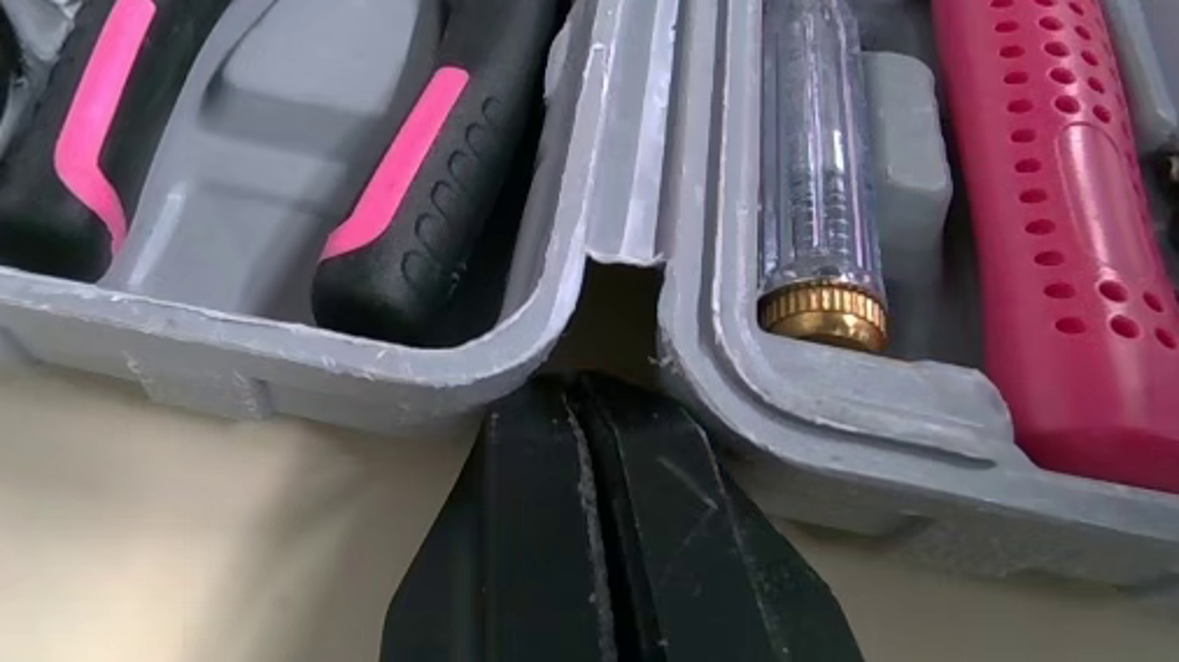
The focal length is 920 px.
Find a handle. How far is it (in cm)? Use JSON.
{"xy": [1098, 371], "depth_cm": 8.7}
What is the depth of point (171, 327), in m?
0.076
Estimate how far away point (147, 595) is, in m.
0.090
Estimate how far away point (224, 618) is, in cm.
8.9
